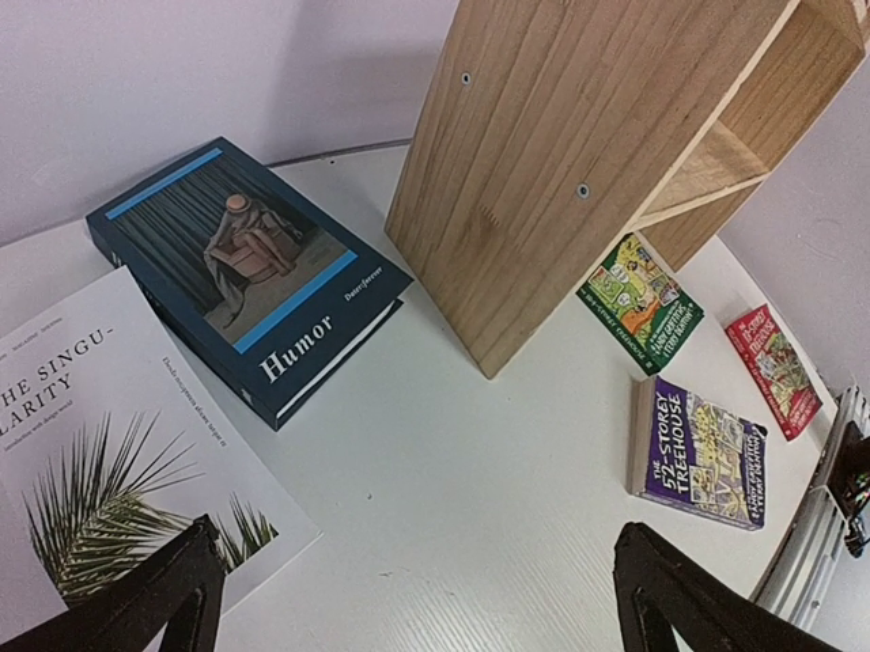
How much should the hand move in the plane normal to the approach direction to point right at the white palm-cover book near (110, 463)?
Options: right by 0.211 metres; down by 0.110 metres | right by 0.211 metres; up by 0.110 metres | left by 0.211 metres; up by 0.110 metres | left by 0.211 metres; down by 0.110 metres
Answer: left by 0.211 metres; down by 0.110 metres
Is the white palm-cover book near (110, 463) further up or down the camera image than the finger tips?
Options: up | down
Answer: up
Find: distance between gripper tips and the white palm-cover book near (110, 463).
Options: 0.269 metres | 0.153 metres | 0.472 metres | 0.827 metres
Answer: 0.269 metres
